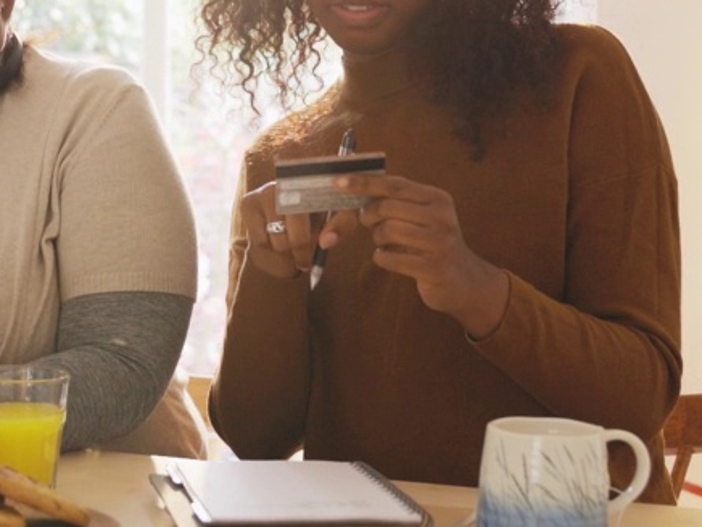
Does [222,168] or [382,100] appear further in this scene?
[222,168]

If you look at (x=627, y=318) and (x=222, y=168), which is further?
(x=222, y=168)

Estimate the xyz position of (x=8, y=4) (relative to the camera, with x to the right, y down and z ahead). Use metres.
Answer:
(-0.39, -0.29, 1.74)

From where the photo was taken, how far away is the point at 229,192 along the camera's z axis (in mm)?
4392

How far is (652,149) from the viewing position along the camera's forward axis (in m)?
1.66

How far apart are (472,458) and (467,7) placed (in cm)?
47

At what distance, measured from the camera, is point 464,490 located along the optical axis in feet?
4.44

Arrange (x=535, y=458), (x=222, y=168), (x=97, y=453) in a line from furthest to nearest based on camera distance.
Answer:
(x=222, y=168) → (x=97, y=453) → (x=535, y=458)

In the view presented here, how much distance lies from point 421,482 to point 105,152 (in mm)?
479

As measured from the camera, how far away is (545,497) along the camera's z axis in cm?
115

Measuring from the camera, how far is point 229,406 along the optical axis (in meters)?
1.67

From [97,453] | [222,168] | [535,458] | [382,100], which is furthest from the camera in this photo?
[222,168]

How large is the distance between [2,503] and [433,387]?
63cm

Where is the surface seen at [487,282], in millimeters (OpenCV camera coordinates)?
(119, 17, 1411)

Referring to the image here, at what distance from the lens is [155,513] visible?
1.24 m

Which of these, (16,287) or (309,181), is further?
(16,287)

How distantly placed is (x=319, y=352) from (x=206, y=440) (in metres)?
0.26

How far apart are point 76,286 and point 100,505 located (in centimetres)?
41

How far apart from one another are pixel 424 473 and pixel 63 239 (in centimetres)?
45

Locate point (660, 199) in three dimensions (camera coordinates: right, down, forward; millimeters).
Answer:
(314, -66, 1645)

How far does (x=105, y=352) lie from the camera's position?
61.4 inches

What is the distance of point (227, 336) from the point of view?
165 centimetres

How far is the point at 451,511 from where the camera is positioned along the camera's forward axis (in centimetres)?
127
